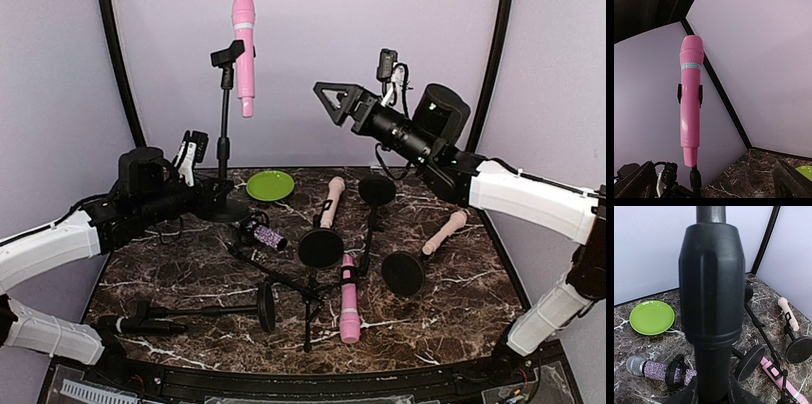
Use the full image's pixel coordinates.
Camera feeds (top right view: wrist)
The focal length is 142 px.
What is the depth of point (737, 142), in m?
0.881
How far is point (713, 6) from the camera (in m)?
0.566
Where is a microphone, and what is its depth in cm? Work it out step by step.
Position in the image: (690, 111)
Edge pixels: (679, 100), (701, 101)
Size in pixels = sqrt((701 - 679)^2 + (101 - 100)^2) = 22 px
True size: about 3.7 cm
Depth = focal length * true size / size in pixels = 142 * 3.7 / 22 = 23.9 cm
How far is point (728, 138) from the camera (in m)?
0.853
